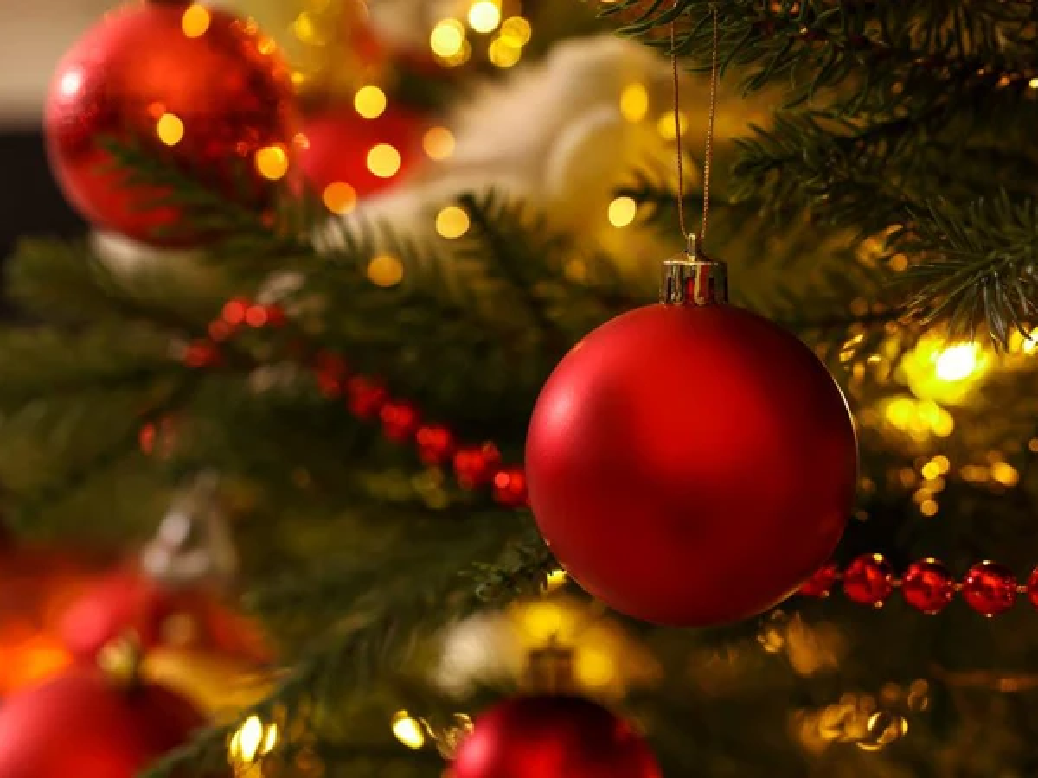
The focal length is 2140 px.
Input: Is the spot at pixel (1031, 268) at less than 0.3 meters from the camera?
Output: No.
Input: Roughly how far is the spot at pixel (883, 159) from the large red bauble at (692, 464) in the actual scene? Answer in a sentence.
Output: As the crow flies, the spot at pixel (883, 159) to the large red bauble at (692, 464) is 0.09 meters.
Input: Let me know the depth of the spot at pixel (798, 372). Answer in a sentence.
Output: The spot at pixel (798, 372) appears at a camera distance of 0.40 meters.
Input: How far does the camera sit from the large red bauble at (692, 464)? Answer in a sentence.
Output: From the viewpoint of this photo, the large red bauble at (692, 464) is 0.40 meters away.
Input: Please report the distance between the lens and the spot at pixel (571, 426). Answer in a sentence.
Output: The range from the camera to the spot at pixel (571, 426) is 0.41 meters.
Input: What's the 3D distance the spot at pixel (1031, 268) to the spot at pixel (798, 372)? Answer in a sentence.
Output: The 3D distance between the spot at pixel (1031, 268) and the spot at pixel (798, 372) comes to 0.05 meters.
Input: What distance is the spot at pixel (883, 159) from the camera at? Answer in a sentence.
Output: The spot at pixel (883, 159) sits 0.45 meters from the camera.
